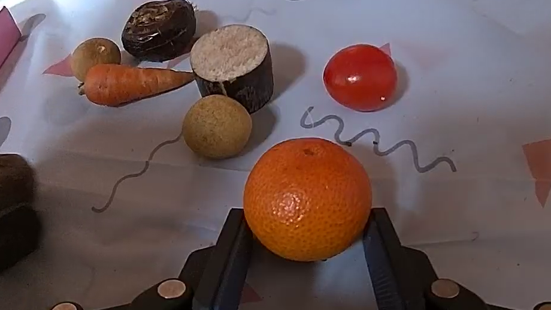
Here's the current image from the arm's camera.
the large orange at 307,200 - width: 3.7 cm
which farther the tan round fruit at 217,126 vs the carrot at 132,83: The carrot
the tan round fruit at 217,126 breadth: 2.6 cm
the large orange at 307,200 distance to camera: 9.8 cm
